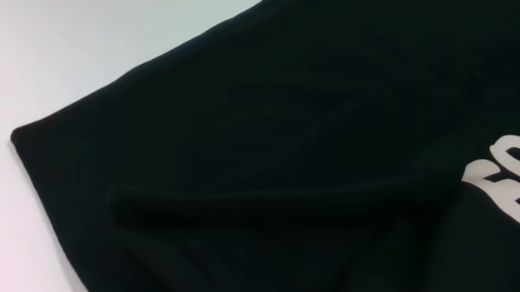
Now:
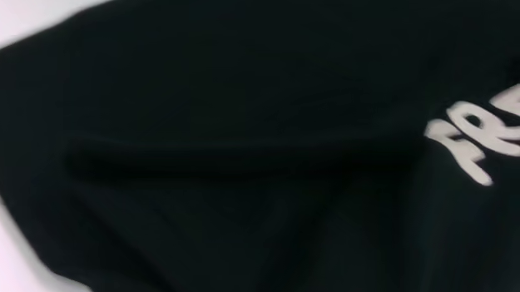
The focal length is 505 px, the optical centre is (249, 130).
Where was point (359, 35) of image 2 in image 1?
[470, 97]
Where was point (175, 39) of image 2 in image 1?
[266, 121]
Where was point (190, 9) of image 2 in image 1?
[278, 87]
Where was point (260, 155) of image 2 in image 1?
[379, 254]
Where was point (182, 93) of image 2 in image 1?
[280, 182]
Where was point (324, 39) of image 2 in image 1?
[430, 106]
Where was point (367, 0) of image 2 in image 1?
[472, 56]
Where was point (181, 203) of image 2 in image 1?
out of view
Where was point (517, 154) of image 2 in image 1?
out of view
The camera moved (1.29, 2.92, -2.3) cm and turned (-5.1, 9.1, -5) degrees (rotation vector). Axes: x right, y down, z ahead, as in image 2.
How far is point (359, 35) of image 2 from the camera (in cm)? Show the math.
In image 1: (470, 97)
Lens distortion: small
Without the rotation = (470, 97) rotated by (5.1, -9.1, 5) degrees = (385, 70)
Shift in y = 70 - 35 = 35 px
Pixels from centre = 70 - 130 = -60 px
Depth = (focal length * move down - pixels from centre * move ahead) / shift = (505 * 2.92 - (-60) * (-2.3)) / 35 = (1474.6 - 138) / 35 = 1336.6 / 35 = 38.2 cm
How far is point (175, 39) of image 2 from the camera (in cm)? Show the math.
In image 1: (266, 121)
Lens distortion: small
Without the rotation = (266, 121) rotated by (5.1, -9.1, 5) degrees = (188, 74)
Shift in y = 74 - 39 = 35 px
Pixels from centre = 74 - 130 = -56 px
Depth = (focal length * move down - pixels from centre * move ahead) / shift = (505 * 2.92 - (-56) * (-2.3)) / 35 = (1474.6 - 128.8) / 35 = 1345.8 / 35 = 38.5 cm
